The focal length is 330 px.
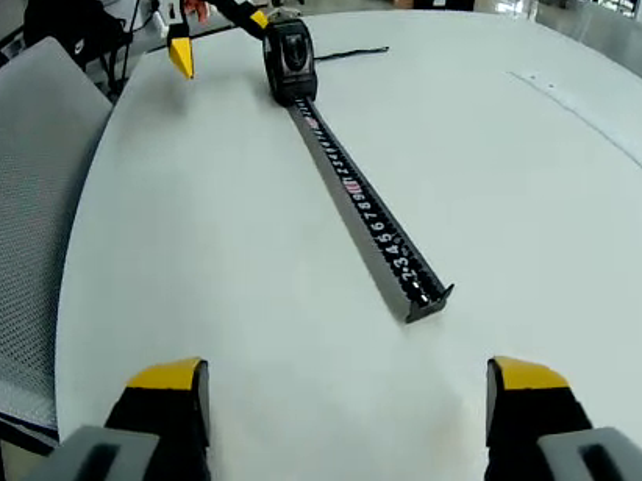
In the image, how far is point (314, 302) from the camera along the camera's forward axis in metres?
0.186

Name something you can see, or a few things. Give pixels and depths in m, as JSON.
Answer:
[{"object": "case", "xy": [291, 60], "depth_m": 0.299}]

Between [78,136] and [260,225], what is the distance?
12.09 inches

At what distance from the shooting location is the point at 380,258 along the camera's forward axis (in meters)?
0.202

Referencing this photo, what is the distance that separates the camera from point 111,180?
0.899ft

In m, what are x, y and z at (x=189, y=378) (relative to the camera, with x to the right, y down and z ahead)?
(-0.042, 0.044, 0.093)

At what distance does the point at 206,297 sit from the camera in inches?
7.51

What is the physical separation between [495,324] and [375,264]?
81mm

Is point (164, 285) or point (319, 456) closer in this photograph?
point (319, 456)

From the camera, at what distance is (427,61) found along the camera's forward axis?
0.417m

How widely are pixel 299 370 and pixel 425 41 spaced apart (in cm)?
56.8

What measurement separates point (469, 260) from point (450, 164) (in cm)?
10.0

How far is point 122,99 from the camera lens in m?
0.407

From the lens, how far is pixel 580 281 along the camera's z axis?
0.570 ft

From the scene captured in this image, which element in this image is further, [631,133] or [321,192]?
[631,133]

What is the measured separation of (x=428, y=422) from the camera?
0.137m

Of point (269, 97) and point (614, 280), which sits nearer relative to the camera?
point (614, 280)

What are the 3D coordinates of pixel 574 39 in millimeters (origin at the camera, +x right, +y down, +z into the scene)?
(805, -631, 679)
